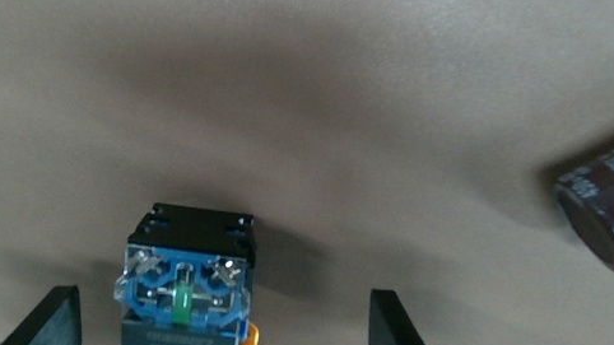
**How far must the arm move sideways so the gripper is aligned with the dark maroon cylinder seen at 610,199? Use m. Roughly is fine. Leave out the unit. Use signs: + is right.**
0.10

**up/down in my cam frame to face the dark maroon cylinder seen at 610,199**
up

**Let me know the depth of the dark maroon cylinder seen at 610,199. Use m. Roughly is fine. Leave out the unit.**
0.13

